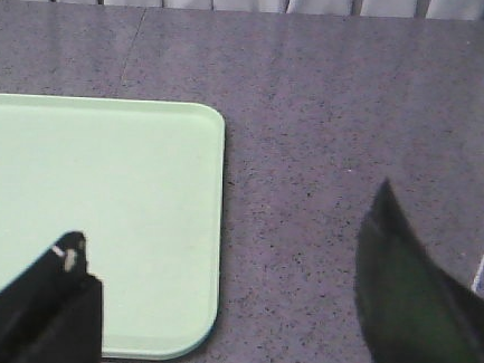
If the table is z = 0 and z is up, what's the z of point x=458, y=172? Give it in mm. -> Roughly 0mm.
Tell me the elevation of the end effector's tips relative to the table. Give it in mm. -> Roughly 215mm.
